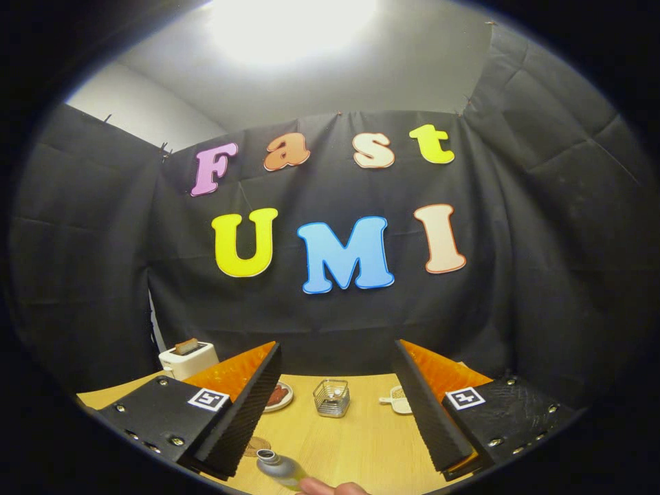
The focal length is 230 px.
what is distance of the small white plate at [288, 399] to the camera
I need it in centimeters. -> about 45.2 cm
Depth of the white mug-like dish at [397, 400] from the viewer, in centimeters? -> about 43.2 cm
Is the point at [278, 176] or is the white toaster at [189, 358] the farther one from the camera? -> the point at [278, 176]
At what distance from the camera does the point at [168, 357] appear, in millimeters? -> about 457 mm
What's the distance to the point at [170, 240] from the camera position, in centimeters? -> about 94.0 cm
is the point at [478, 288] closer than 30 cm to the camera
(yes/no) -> no
